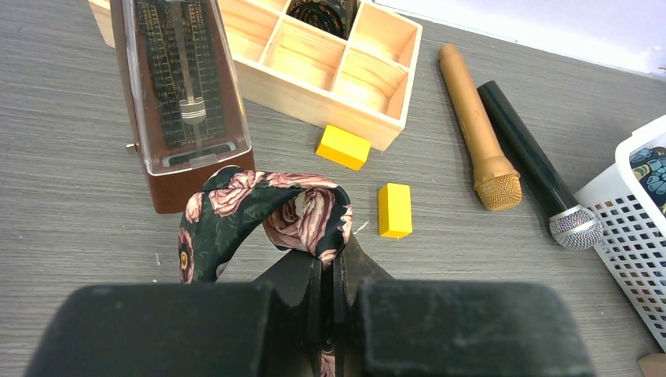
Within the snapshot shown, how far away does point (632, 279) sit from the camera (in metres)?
0.385

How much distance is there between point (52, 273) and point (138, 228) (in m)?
0.066

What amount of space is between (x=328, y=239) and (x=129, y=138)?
0.287m

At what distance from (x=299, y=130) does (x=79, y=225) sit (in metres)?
0.216

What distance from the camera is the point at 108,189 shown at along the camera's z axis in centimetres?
29.2

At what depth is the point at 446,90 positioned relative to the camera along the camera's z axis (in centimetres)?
45.7

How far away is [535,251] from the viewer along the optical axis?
0.399 metres

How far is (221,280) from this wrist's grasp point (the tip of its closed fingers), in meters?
0.180

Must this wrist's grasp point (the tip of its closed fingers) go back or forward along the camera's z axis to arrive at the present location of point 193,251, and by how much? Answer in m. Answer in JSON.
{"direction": "back", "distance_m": 0.024}

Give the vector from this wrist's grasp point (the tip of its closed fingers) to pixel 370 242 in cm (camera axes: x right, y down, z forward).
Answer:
(4.1, 3.5, 19.4)

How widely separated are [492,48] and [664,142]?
0.260 m

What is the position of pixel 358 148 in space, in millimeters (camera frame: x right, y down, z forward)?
(26, -41, 351)

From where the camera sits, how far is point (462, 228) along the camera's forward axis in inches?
15.02

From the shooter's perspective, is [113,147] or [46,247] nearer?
[46,247]

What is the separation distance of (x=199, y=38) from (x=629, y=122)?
672 mm

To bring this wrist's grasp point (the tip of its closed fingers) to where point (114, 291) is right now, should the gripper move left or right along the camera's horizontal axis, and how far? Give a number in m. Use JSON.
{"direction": "left", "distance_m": 0.019}

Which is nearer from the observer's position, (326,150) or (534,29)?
(326,150)

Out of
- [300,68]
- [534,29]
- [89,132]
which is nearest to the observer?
[89,132]

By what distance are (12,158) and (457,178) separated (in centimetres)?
43.5

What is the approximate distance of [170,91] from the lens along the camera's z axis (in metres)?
0.201

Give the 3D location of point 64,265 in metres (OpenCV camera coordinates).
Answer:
(-0.210, 0.060, 0.262)

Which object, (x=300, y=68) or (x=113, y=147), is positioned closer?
(x=113, y=147)

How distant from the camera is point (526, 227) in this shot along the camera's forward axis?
1.340ft

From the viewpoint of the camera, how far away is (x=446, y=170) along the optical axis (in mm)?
406

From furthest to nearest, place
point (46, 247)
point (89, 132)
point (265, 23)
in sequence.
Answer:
1. point (265, 23)
2. point (89, 132)
3. point (46, 247)

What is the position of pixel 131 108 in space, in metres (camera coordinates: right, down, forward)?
(-0.127, -0.051, 0.212)

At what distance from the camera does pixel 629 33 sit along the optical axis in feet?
1.864
